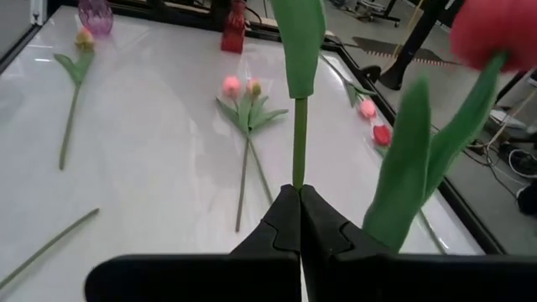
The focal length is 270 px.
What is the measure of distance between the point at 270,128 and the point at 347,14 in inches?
199.06

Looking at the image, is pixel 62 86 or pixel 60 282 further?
pixel 62 86

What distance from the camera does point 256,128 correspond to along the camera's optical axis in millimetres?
482

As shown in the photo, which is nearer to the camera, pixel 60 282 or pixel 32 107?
pixel 60 282

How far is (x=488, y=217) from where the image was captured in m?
1.889

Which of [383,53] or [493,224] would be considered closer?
[493,224]

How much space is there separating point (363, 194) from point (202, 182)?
25.6 cm

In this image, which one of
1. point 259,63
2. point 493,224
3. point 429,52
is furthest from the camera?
point 429,52

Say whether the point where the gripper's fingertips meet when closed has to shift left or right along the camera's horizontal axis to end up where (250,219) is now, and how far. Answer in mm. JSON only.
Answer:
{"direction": "left", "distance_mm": 38}

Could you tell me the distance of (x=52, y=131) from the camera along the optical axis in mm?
362

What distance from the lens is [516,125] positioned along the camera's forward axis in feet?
9.676

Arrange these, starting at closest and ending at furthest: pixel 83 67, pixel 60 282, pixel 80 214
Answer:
pixel 60 282
pixel 80 214
pixel 83 67

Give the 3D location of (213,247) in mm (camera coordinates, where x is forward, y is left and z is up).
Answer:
(310, 68, -110)

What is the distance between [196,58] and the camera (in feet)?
1.978

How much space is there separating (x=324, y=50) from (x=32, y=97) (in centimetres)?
72.1

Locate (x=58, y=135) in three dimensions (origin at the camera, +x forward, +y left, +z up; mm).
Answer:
(360, 288, 23)

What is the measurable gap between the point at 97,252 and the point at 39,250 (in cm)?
5.0

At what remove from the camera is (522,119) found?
3.126 meters

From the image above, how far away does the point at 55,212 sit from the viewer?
290 millimetres

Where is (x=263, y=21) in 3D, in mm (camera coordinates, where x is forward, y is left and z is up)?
(842, 30, 409)

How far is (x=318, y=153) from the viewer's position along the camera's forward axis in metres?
0.485

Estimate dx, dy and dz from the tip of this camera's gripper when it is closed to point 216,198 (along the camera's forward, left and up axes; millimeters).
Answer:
(251, 84, -43)

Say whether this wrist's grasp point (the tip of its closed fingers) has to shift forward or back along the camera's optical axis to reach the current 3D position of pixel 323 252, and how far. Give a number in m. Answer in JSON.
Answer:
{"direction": "back", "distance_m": 0.044}

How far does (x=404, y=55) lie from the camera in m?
2.904

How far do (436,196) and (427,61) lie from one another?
438.1 cm

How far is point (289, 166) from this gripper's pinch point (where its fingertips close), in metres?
0.333

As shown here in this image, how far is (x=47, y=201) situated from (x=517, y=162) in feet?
11.597
